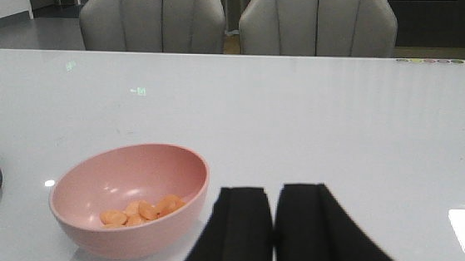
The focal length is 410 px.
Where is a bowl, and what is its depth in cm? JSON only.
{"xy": [119, 176], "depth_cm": 40.6}
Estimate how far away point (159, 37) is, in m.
1.439
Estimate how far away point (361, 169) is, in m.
0.491
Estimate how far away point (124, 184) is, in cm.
40.8
